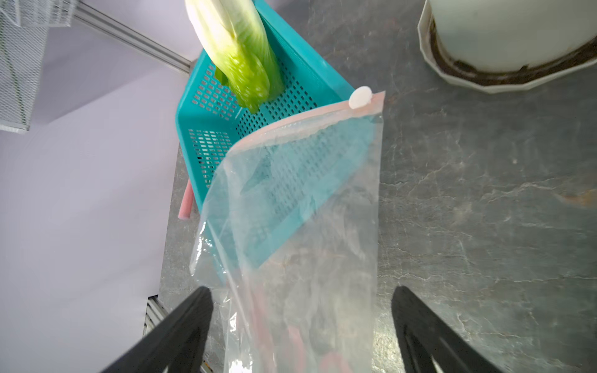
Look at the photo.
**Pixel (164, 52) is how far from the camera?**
644 millimetres

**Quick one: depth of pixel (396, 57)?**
266 millimetres

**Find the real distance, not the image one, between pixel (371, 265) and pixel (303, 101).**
252 millimetres

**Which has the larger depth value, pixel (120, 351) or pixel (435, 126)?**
pixel (120, 351)

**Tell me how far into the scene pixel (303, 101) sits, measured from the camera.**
349 millimetres

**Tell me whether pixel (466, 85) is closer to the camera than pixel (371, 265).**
yes

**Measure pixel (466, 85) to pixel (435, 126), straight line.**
44 millimetres

